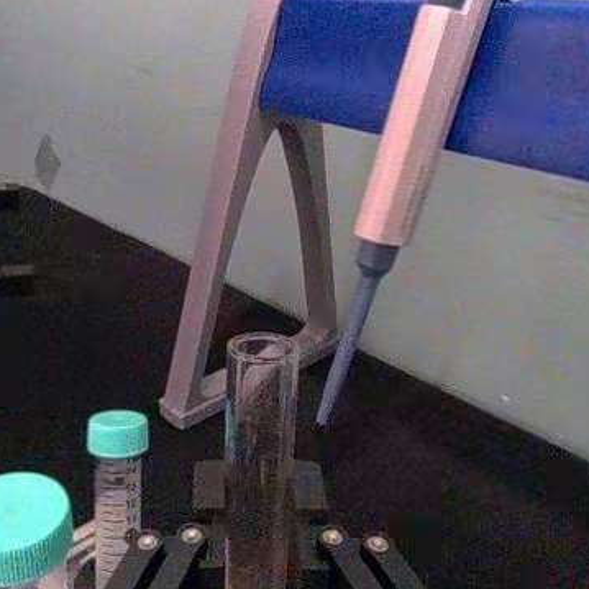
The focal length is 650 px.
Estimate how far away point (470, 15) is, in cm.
26.2
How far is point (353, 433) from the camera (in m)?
0.43
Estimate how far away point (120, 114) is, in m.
0.71
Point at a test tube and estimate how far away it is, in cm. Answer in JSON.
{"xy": [261, 522], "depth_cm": 14.4}
